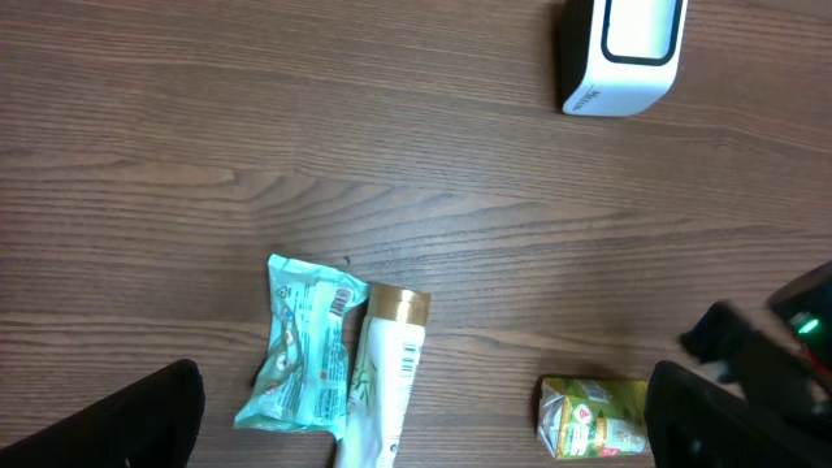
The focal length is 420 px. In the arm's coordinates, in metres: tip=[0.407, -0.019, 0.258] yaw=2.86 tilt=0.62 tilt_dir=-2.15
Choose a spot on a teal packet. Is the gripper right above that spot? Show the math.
Teal packet: pixel (295, 403)
Going straight down, the gripper lands at: (350, 318)
Offset right in the picture ≈ -0.039 m
Offset up in the picture ≈ -0.059 m
Picture right, in the arm's axes = (cos(yaw), sin(yaw)) = (cos(2.86), sin(2.86)) = (-0.961, 0.278)
Picture up, in the arm's axes = (-sin(yaw), cos(yaw)) = (-0.278, -0.961)
Move = offset right * picture right + offset up * picture up = -0.039 * (-0.961, 0.278) + (-0.059) * (-0.278, -0.961) = (0.054, 0.046) m
Goal = tip + move = (0.407, -0.019) + (0.054, 0.046) = (0.461, 0.027) m
Distance to move = sqrt(0.054^2 + 0.046^2) = 0.071 m
Lined up (within 0.02 m)? 0.071 >= 0.02, so no
